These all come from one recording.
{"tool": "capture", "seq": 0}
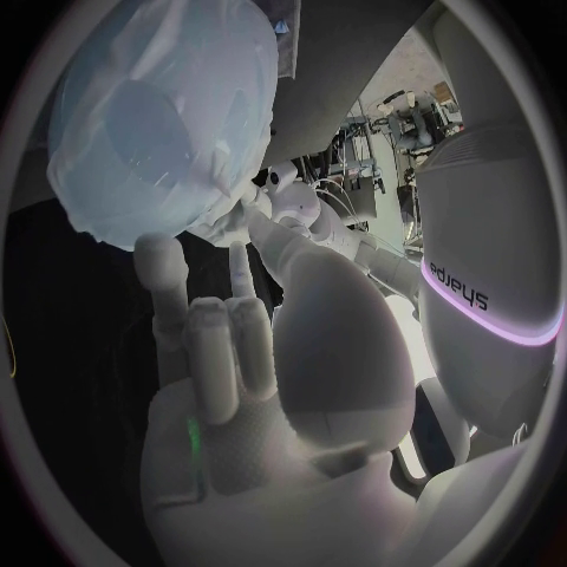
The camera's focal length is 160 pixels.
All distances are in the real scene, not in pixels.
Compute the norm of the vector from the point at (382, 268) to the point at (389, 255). I'd say 3.9cm.
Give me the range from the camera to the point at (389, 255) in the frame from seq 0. Somewhere near 40.1cm.
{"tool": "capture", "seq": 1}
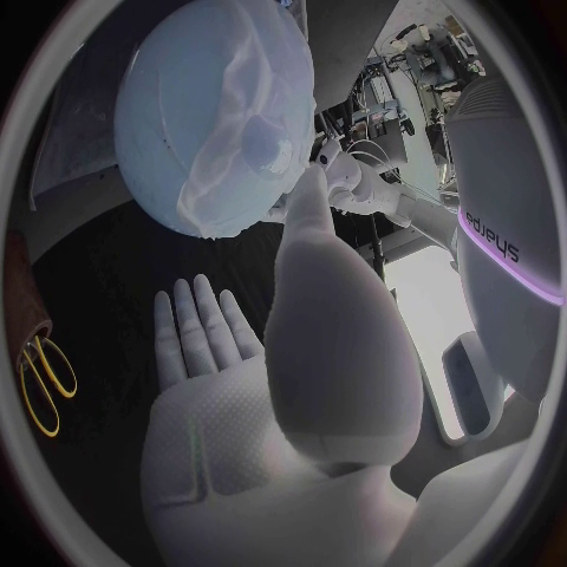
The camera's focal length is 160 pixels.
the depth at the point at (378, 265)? Roughly 62.4cm.
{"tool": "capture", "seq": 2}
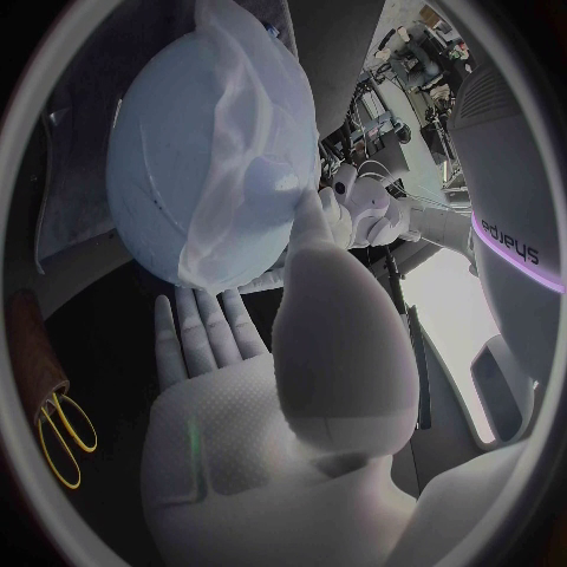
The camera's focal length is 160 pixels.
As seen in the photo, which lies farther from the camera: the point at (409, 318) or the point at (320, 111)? I think the point at (409, 318).
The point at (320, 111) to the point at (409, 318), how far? Straight line: 64.3cm.
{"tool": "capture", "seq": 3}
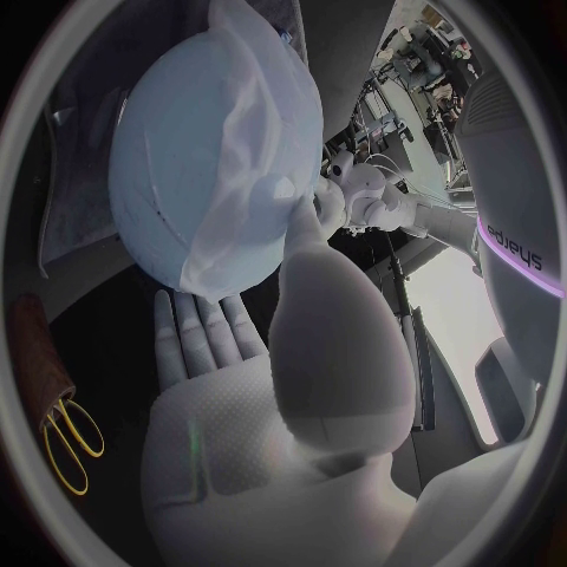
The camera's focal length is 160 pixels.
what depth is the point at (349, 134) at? I'd estimate 56.4cm.
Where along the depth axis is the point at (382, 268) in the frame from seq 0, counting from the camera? Depth: 41.0cm.
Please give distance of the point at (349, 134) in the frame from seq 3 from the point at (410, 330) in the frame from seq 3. About 72.1cm.
